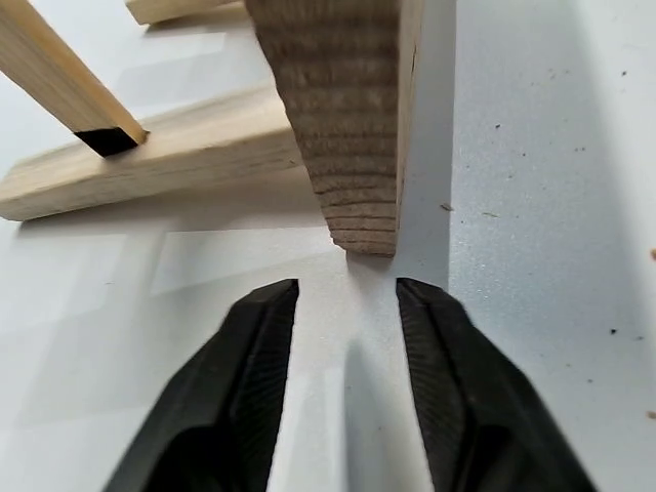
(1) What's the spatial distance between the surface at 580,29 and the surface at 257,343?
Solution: roughly 20.4 centimeters
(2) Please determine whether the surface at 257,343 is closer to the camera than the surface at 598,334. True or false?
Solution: true
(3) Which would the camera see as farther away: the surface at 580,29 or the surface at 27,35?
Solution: the surface at 580,29
